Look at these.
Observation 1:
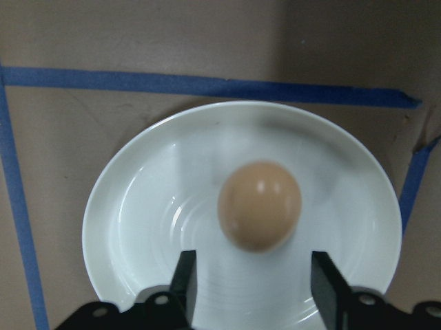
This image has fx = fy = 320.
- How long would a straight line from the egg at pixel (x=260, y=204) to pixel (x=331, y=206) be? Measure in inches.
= 1.7
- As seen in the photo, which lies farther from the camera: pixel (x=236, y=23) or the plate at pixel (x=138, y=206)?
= plate at pixel (x=138, y=206)
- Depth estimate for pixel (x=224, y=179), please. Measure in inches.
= 7.3
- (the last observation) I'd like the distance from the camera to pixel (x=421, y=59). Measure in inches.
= 6.5
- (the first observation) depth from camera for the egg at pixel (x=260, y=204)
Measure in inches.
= 7.2
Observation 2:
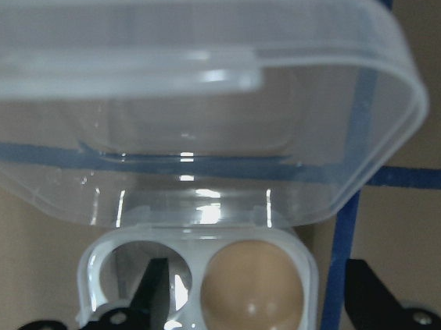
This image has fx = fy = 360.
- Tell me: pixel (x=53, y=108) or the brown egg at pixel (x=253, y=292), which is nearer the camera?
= brown egg at pixel (x=253, y=292)
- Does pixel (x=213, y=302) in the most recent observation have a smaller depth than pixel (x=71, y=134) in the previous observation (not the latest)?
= yes
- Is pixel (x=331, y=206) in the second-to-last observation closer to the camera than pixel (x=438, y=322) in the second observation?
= no
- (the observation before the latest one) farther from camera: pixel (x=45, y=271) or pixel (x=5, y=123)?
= pixel (x=45, y=271)
